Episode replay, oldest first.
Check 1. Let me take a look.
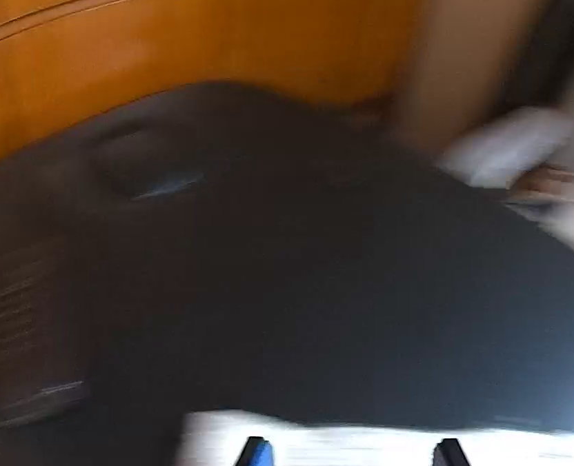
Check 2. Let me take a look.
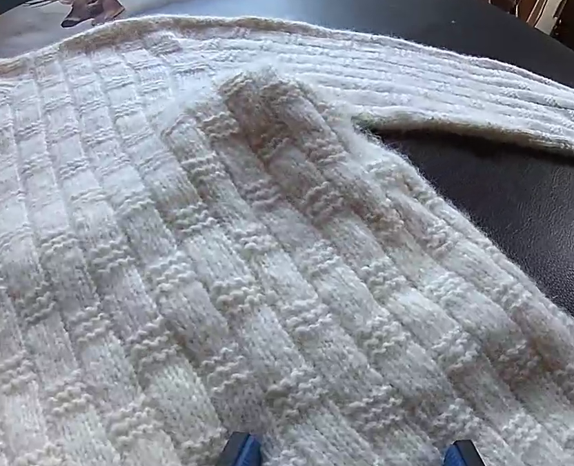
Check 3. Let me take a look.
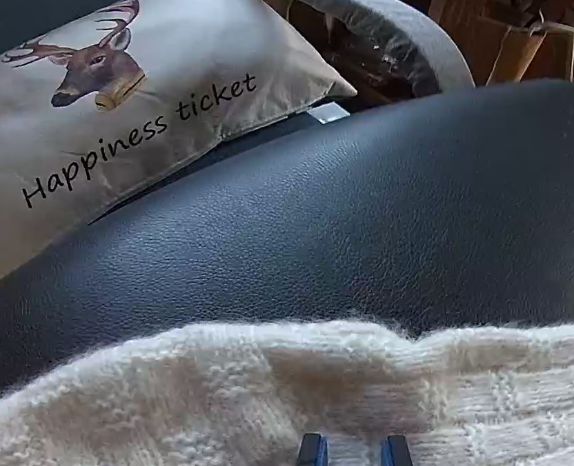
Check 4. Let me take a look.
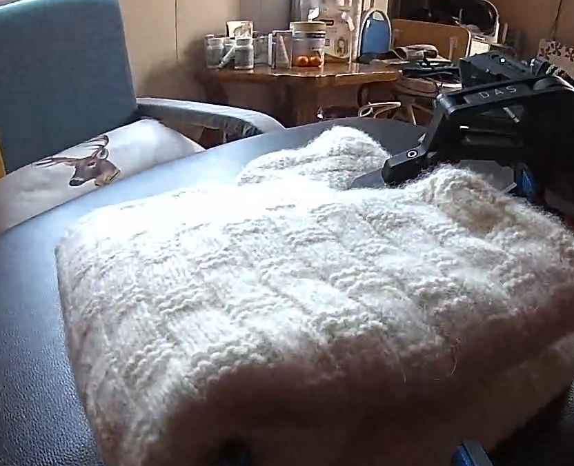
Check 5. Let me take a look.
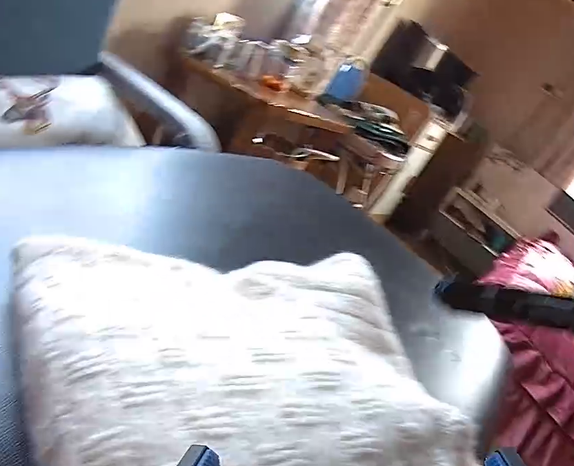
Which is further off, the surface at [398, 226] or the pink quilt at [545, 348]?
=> surface at [398, 226]
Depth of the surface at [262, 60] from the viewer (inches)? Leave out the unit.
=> 52.7
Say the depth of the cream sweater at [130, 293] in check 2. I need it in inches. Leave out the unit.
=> 5.4
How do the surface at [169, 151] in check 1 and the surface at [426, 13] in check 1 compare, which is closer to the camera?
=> surface at [169, 151] in check 1
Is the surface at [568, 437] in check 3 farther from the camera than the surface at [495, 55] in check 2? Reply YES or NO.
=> NO
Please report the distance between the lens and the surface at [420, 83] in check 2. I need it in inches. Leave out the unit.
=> 10.4
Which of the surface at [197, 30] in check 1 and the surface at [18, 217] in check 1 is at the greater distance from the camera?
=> surface at [197, 30] in check 1
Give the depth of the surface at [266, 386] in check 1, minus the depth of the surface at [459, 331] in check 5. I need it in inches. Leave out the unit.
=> -10.8
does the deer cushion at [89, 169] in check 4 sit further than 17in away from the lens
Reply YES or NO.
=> YES
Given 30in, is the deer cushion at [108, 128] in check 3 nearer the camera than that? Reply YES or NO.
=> YES
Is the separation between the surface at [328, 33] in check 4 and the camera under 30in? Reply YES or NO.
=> NO
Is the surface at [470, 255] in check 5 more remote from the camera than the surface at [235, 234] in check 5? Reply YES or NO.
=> YES
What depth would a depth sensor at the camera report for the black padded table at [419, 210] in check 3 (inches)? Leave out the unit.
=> 7.6
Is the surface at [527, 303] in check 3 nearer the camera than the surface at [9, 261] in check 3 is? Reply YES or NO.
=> YES
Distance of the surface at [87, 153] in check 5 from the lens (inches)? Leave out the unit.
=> 19.4
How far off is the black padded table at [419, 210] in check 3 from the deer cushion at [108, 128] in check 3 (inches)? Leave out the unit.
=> 13.7
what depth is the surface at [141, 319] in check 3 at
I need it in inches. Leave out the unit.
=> 6.0
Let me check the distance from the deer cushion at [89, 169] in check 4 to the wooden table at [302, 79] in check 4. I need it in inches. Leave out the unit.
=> 25.4
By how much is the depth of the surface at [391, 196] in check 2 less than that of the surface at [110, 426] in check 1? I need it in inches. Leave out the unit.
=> 2.8
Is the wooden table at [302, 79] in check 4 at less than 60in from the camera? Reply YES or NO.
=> YES
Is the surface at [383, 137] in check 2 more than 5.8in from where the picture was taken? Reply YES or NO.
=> YES
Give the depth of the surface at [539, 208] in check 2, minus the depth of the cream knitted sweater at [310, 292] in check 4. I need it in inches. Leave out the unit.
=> 2.9
